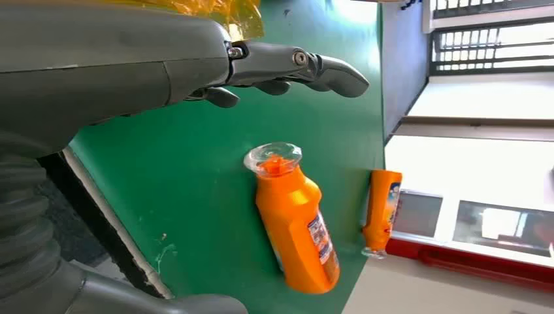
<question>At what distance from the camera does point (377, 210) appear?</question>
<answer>683mm.</answer>
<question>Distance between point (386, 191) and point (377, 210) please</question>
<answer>51mm.</answer>
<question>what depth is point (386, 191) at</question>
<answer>667mm.</answer>
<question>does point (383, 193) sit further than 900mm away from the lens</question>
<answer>No.</answer>
